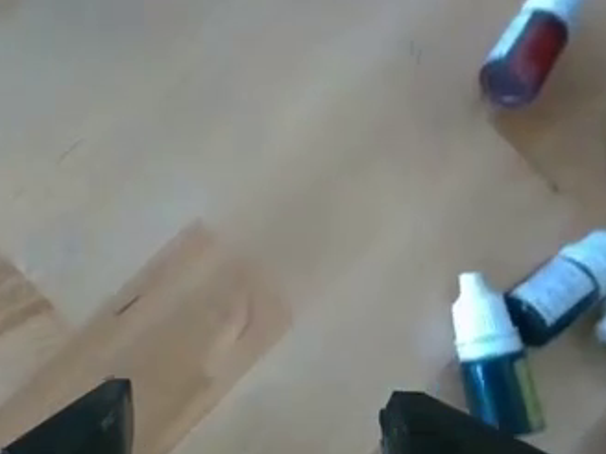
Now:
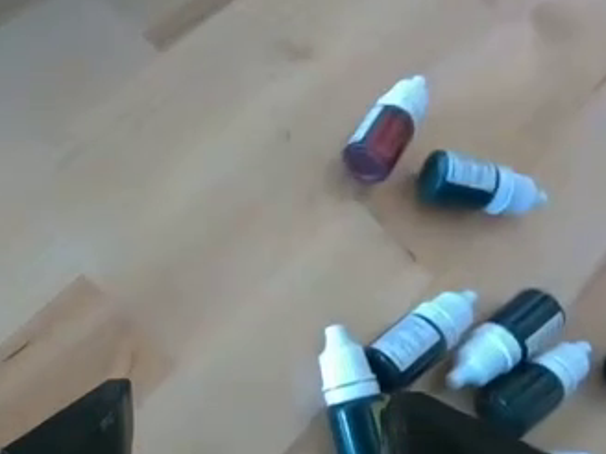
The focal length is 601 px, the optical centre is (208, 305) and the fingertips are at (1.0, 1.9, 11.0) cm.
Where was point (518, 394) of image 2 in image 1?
out of view
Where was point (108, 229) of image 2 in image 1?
[217, 171]
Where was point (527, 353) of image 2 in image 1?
out of view
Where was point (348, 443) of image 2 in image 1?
[483, 403]
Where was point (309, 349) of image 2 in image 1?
[442, 297]
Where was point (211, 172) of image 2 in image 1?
[332, 102]
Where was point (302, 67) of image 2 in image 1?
out of view
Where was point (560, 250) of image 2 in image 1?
out of view
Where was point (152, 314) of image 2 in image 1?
[267, 263]
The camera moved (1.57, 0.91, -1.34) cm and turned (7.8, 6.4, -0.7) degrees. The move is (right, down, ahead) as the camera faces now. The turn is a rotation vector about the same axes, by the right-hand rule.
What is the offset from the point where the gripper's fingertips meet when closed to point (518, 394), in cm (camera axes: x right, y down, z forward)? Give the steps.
In image 1: out of view, so can't triangulate
Depth ≈ 19.8 cm
Right of the camera = (x - centre x) * depth / focal length = (518 - 208) * 19.8 / 601 = 10.2 cm
Down from the camera = (y - centre y) * depth / focal length = (394 - 305) * 19.8 / 601 = 2.9 cm
From the fingertips = (right, down, depth) - fingertips = (10.2, 2.9, 19.8) - (1.0, 1.9, 11.0) = (9.2, 1.0, 8.8) cm
Between the fingers? no
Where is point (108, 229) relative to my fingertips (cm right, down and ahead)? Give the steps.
In image 1: (217, 171)
Lens distortion: small
Without the rotation = (217, 171) rotated by (-7.8, -6.4, 0.7) degrees = (151, 254)
Shift in x = 151 - 108 = 43 px
Pixels from centre = 151 - 208 = -57 px
Depth = (focal length * move right - pixels from centre * move ahead) / shift = (601 * 1.57 - (-57) * (-1.34)) / 43 = (943.57 - 76.38) / 43 = 867.19 / 43 = 20.2 cm
Right of the camera = (x - centre x) * depth / focal length = (108 - 208) * 20.2 / 601 = -3.4 cm
Down from the camera = (y - centre y) * depth / focal length = (229 - 305) * 20.2 / 601 = -2.6 cm
From the fingertips = (right, down, depth) - fingertips = (-3.4, -2.6, 20.2) - (1.0, 1.9, 11.0) = (-4.4, -4.5, 9.2) cm
Between the fingers? no
